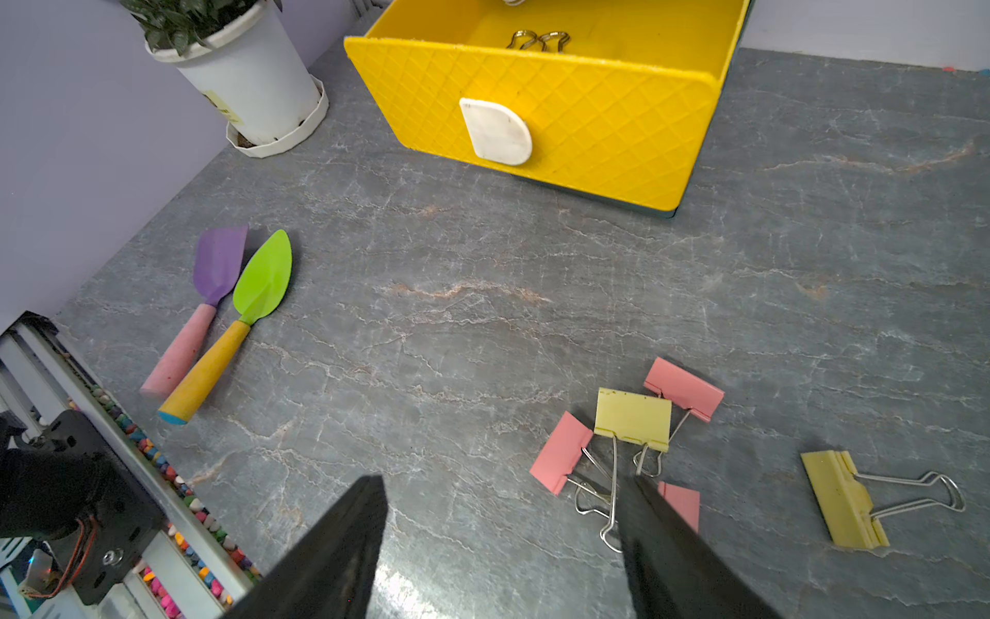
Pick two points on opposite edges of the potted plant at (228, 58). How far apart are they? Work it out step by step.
Actual size ≈ 13.4 cm
Edges: (191, 82), (282, 26)
Size in the image = √((282 − 191)² + (82 − 26)²) = 107 px
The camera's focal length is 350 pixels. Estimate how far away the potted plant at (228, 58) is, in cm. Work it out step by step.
Depth = focal length × actual size ÷ size in the image = 350 × 13.4 ÷ 107 = 43.8 cm
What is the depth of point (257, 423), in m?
0.332
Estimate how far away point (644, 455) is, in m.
0.243
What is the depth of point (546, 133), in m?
0.174
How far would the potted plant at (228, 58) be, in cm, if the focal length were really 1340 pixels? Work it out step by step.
Depth = focal length × actual size ÷ size in the image = 1340 × 13.4 ÷ 107 = 167.8 cm
